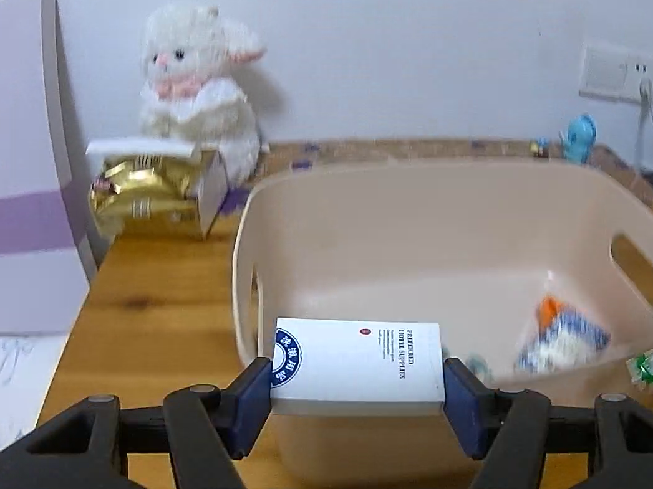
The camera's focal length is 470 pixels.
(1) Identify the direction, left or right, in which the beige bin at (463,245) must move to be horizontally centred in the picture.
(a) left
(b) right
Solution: a
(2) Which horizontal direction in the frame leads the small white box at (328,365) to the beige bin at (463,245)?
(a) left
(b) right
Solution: b
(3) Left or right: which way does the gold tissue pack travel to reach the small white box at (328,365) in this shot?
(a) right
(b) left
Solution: a
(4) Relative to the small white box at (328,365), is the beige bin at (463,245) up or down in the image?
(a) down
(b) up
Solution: b
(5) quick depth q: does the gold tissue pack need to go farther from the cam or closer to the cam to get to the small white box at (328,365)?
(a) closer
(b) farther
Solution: a
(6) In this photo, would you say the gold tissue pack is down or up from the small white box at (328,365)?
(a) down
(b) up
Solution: b
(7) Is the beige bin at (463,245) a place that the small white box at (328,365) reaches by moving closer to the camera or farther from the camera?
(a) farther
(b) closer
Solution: a
